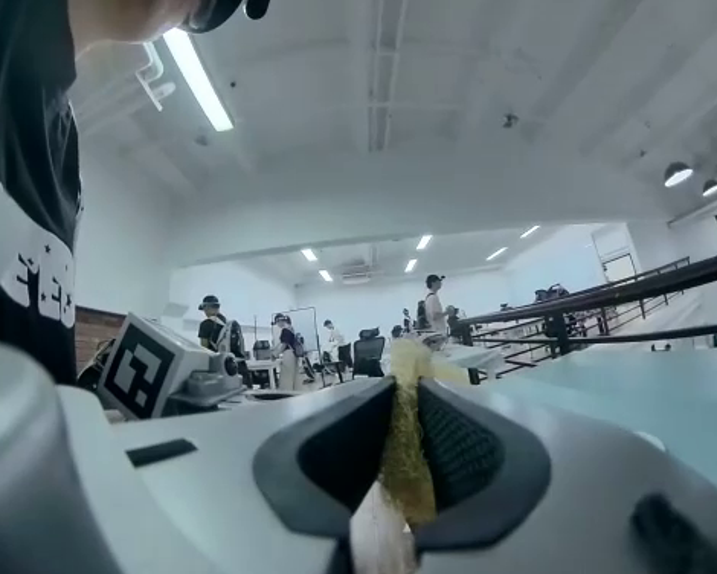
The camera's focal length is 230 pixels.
> does the spot at 392,301 sit closer to the lens than the spot at 369,415 does
Answer yes or no.
no
> which is deeper the spot at 604,396 or the spot at 340,214
the spot at 340,214
> How far off is the spot at 281,325 from whoever took this picture?
4.57 m
> Please report the distance between the lens and the spot at 487,225.
2.60 m
